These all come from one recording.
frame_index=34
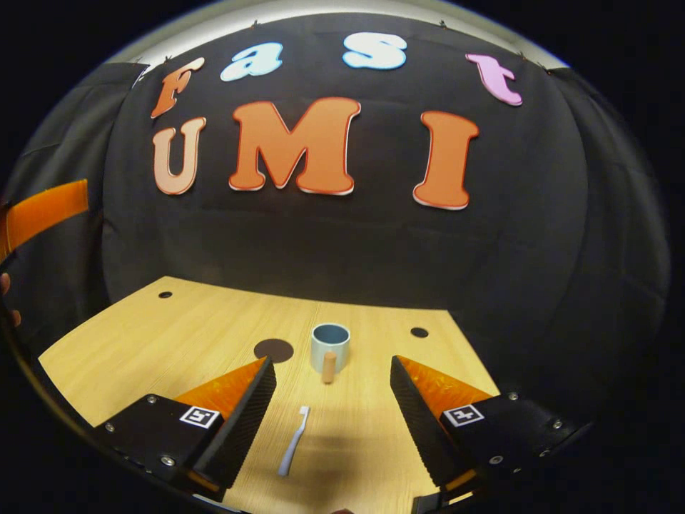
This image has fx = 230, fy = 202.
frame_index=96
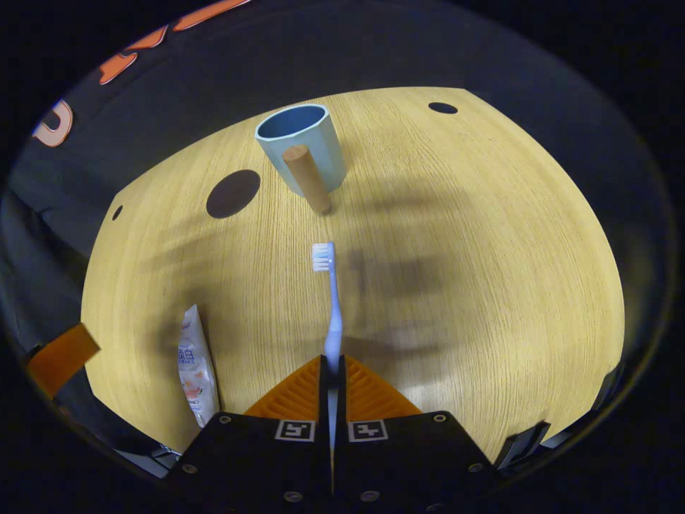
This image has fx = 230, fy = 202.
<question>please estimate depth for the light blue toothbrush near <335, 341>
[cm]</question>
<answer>Approximately 14.3 centimeters</answer>
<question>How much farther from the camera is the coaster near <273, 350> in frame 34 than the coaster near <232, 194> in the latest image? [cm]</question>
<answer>17.2 centimeters</answer>
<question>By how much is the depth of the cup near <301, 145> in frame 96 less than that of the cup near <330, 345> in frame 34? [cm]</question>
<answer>22.5 centimeters</answer>
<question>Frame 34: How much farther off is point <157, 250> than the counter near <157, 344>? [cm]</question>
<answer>Approximately 32.3 centimeters</answer>
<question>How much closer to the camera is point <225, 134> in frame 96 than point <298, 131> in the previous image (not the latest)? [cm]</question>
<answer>11.4 centimeters</answer>
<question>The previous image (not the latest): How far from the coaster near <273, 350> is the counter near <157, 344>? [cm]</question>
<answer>Approximately 30.4 centimeters</answer>
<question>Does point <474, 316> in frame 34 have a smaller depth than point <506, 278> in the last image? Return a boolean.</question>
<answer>False</answer>
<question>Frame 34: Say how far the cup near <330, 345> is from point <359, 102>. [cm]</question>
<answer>Approximately 64.3 centimeters</answer>
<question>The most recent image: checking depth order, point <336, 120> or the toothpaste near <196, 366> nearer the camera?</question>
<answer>The toothpaste near <196, 366></answer>
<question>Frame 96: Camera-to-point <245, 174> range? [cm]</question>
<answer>Approximately 30.7 centimeters</answer>
